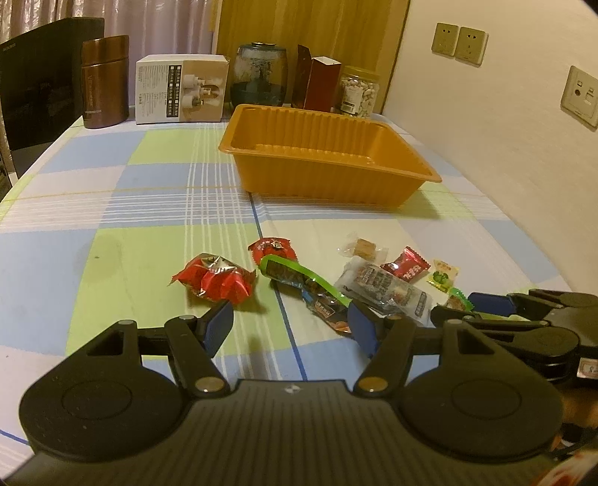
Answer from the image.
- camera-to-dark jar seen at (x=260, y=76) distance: 0.52 m.
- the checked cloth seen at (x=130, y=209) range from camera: 0.28 m.
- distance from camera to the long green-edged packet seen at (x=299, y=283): 0.21 m.
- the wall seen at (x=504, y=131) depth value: 0.41 m.
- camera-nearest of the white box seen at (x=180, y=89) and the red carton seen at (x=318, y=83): The white box.
